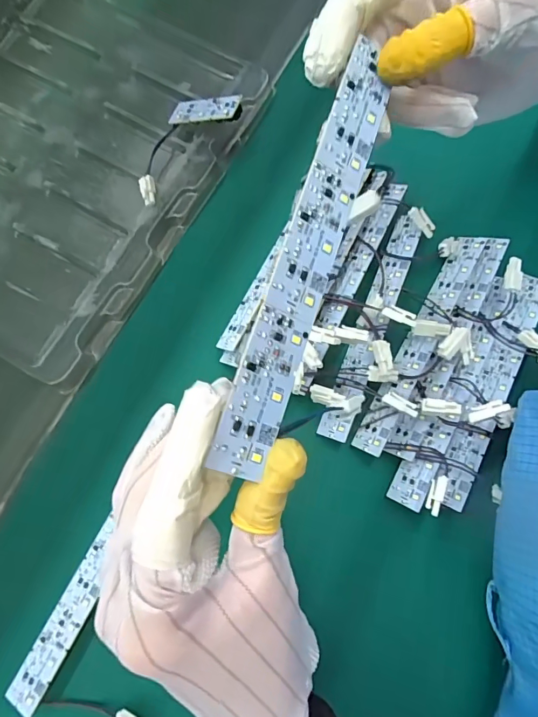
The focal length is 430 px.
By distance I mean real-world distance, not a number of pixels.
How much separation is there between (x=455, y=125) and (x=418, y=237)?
135mm

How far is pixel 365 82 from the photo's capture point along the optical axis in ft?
0.619

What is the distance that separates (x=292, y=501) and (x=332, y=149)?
24.7 centimetres

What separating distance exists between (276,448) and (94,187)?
312 millimetres

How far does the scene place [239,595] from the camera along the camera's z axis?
15.4cm

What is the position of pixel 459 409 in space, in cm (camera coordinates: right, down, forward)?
(12.9, 3.5, 29.3)

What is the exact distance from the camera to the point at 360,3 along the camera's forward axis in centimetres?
18.3

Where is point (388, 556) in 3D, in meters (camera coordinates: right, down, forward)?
(0.087, 0.143, 0.312)

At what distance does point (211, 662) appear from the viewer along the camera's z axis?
14.6cm

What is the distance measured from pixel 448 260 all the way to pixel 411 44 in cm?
19.6

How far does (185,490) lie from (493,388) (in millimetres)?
271

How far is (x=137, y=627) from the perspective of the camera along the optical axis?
0.135 meters

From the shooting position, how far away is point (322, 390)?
0.304m

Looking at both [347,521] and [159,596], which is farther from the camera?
[347,521]

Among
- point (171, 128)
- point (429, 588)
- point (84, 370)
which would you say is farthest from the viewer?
point (171, 128)

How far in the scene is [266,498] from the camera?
15.7 cm

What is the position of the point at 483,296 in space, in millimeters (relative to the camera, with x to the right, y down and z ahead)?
(167, -48, 335)

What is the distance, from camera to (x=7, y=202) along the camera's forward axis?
0.367m

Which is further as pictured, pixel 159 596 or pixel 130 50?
pixel 130 50

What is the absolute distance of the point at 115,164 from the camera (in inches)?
14.59

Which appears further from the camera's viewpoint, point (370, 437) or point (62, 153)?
point (62, 153)

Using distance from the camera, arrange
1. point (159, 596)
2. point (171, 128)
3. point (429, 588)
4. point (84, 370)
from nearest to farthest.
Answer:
point (159, 596) → point (429, 588) → point (84, 370) → point (171, 128)

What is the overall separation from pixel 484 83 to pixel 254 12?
57.0 cm
